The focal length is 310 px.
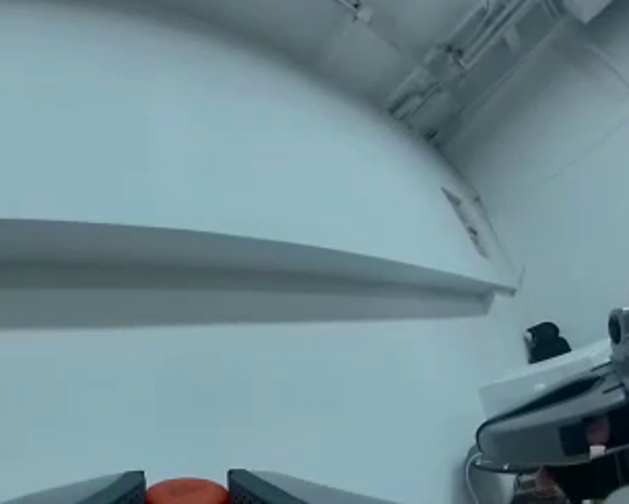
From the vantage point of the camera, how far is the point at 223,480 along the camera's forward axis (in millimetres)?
529

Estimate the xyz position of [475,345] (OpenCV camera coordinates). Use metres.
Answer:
(0.950, 0.493, 1.811)

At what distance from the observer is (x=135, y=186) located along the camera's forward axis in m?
0.59

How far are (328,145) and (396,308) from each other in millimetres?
739

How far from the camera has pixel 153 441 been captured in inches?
18.79

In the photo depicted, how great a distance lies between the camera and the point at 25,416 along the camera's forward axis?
1.098 feet

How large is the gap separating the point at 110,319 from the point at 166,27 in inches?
56.40

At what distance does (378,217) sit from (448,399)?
0.82 meters

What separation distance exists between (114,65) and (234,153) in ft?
1.68

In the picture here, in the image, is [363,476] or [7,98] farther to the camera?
[363,476]

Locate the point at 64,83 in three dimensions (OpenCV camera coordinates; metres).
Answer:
(-0.622, -0.511, 0.648)

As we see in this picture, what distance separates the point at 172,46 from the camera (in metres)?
1.15

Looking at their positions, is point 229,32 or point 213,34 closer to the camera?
point 213,34

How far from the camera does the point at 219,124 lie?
95.9cm

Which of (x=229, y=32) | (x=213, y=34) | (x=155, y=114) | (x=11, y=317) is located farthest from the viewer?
(x=229, y=32)

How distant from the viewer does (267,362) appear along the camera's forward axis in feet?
2.53

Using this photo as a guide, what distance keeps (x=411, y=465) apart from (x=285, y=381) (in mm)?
594

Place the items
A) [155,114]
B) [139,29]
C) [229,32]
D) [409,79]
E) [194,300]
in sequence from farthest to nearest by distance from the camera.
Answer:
[409,79]
[229,32]
[139,29]
[155,114]
[194,300]

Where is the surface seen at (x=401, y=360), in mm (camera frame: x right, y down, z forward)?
(344, 394, 1199)

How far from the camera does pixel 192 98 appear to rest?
965 millimetres

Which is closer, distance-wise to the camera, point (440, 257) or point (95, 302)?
point (95, 302)

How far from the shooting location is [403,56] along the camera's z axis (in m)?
2.51

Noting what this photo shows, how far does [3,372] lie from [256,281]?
686mm
